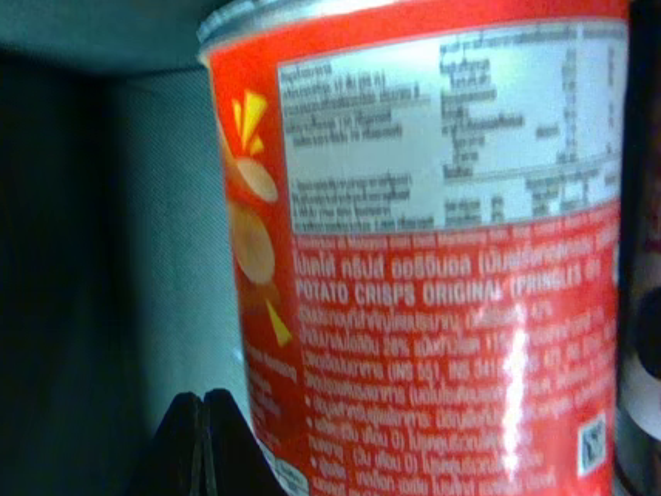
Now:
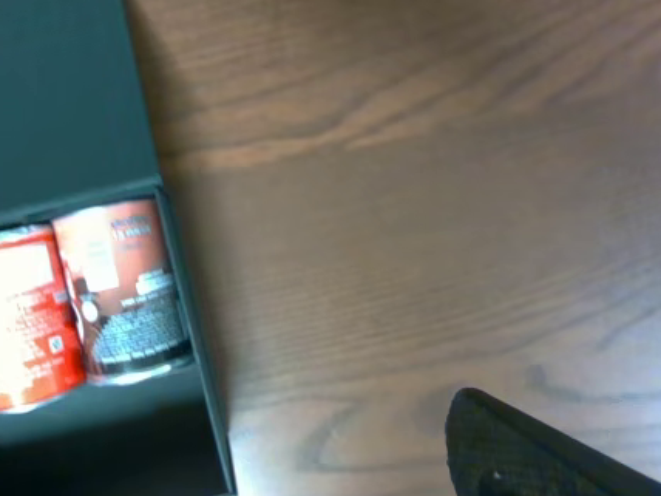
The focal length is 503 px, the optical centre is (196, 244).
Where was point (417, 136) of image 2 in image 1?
out of view
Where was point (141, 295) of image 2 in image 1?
out of view
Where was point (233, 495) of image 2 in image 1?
out of view
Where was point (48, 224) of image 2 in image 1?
out of view
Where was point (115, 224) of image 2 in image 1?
out of view
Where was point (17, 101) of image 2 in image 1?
out of view
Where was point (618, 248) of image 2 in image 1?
out of view
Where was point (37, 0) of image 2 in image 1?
out of view
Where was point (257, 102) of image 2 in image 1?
out of view
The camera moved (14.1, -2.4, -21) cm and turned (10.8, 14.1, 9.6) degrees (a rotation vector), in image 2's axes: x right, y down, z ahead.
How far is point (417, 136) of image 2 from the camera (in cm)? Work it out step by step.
Match in image 1: out of view, so can't triangulate
Depth by eye ≈ 35.1 cm
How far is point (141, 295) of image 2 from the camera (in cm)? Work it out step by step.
Match in image 1: out of view, so can't triangulate
Depth by eye ≈ 28.4 cm
